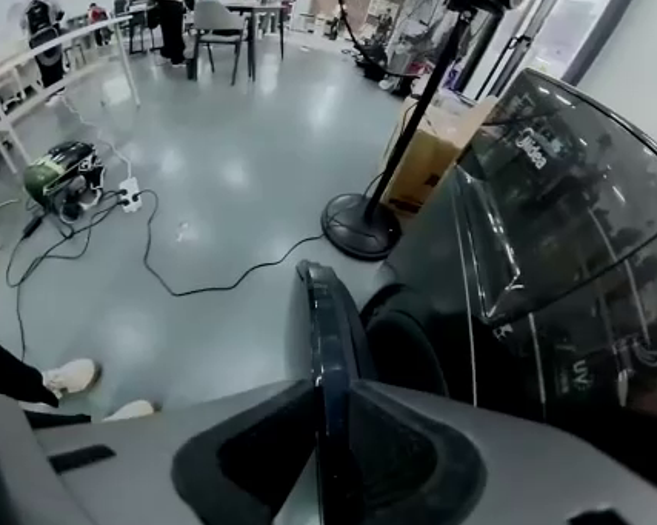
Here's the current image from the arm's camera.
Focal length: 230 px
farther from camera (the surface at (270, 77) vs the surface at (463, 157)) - The surface at (270, 77)
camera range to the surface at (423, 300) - 0.208 metres
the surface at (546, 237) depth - 0.089 metres
